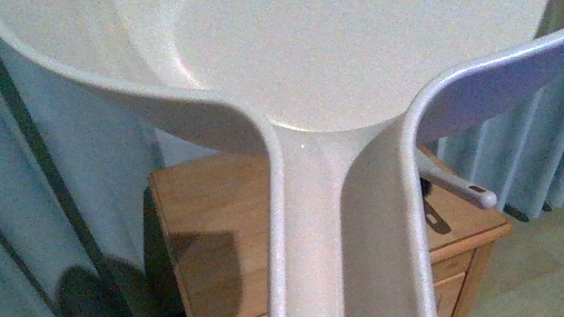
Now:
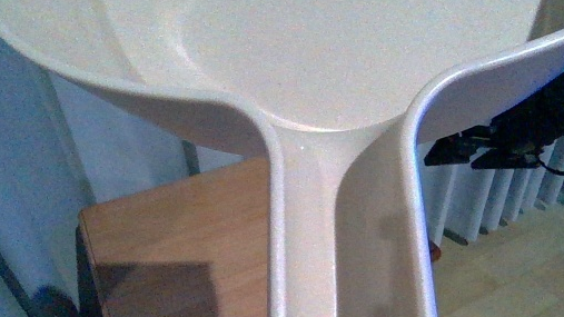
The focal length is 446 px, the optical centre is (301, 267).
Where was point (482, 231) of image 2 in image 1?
[545, 208]
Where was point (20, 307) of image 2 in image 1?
[90, 260]
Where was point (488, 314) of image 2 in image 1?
[548, 293]
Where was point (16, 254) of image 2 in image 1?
[91, 212]
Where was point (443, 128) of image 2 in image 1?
on the gripper
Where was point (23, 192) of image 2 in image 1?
[99, 154]
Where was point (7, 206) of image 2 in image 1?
[85, 166]
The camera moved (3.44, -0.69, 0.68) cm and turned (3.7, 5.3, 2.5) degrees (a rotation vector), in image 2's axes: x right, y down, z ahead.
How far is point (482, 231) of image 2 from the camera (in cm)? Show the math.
Match in image 1: (545, 208)
Lens distortion: small
Corrected for the turn = (545, 208) rotated by (-3.7, -5.3, -2.5) degrees = (490, 230)
Parallax in x = 490 - 482 = 8 px, too small to triangulate
Depth ≈ 144.7 cm
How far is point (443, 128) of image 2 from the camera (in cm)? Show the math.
Match in image 1: it moves with the camera, so can't triangulate
Depth ≈ 10.4 cm
